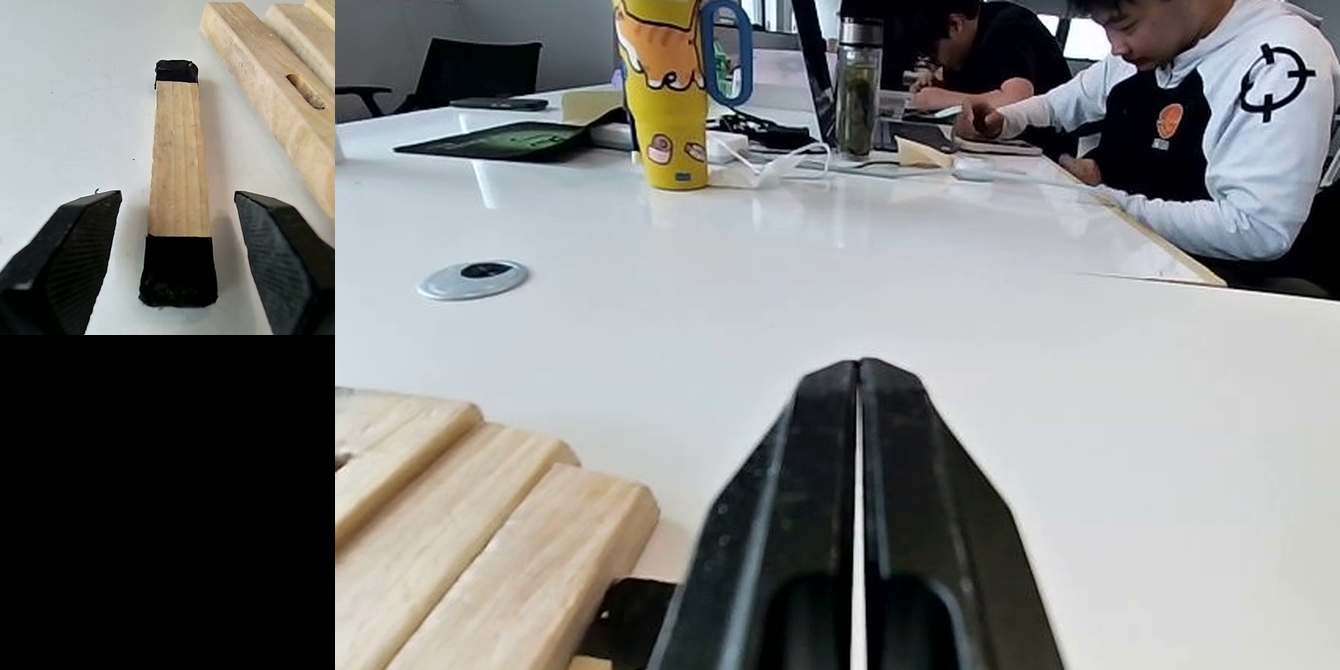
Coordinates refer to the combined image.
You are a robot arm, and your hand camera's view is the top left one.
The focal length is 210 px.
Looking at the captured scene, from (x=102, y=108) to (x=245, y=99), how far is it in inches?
3.56

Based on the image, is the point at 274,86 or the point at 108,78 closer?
the point at 274,86

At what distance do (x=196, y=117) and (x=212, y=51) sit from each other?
0.081 metres

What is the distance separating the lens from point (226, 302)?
76mm

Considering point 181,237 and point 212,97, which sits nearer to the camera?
point 181,237

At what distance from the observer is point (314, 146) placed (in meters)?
0.096

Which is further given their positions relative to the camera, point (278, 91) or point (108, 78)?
point (108, 78)

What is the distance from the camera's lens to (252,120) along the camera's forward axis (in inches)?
5.12

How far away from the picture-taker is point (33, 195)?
0.326 ft

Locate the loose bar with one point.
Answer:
(178, 157)

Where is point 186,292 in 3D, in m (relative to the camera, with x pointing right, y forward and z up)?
(0.007, 0.071, -0.044)

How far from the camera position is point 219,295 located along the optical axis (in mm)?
77

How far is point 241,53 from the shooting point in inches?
5.32

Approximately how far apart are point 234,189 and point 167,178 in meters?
0.034

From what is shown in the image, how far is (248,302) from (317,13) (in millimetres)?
217

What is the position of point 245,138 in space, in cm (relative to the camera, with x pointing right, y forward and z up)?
(4.5, 12.2, 1.7)

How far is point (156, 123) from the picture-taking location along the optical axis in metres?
0.115

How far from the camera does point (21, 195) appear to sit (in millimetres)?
99
